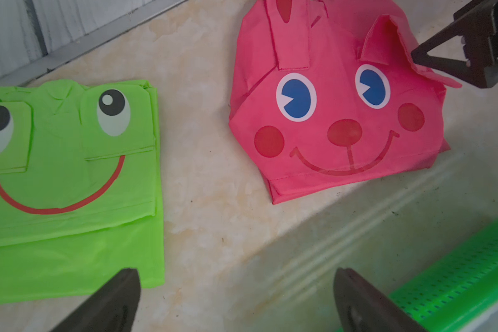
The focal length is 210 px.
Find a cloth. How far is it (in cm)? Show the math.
Location: (336, 119)
Edge pixels: (234, 72), (441, 107)
Size in the image = √((441 − 234)² + (107 − 72)²) = 210 px
True size ≈ 26.0 cm
Distance from the camera = focal length × true size ÷ size in the image = 210 × 26.0 ÷ 210 = 26.0 cm
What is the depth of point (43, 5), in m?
0.23
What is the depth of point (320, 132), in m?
0.24
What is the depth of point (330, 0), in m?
0.27
